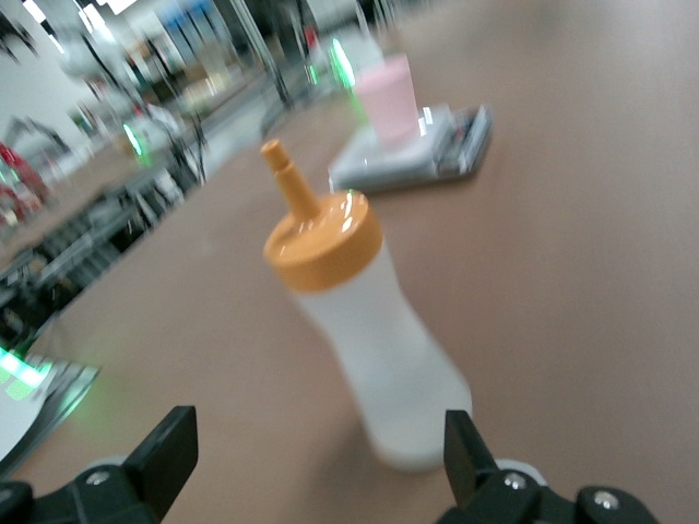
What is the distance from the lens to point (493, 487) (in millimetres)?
102

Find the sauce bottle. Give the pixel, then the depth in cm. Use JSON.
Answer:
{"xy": [367, 340], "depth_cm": 20.4}

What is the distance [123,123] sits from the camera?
1613 millimetres

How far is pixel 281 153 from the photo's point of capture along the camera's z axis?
17.7 centimetres

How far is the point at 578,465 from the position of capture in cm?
22.0

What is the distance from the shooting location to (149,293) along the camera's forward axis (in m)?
0.602

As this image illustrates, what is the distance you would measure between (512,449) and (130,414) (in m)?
0.353

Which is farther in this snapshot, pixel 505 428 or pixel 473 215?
pixel 473 215

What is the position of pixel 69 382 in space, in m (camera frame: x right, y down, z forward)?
(-0.340, 0.143, 0.504)

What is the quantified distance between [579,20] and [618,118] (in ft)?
1.396

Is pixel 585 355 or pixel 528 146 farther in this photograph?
pixel 528 146

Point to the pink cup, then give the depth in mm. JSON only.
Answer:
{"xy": [390, 98], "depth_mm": 506}

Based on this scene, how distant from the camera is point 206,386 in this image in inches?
15.42

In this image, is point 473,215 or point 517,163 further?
point 517,163

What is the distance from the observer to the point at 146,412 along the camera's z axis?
400mm

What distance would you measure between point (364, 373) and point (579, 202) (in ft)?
0.909

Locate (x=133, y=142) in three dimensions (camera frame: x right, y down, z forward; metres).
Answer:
(-0.852, -0.474, 1.637)

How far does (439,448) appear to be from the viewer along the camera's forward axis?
0.248 meters

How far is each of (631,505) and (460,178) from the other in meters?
0.432
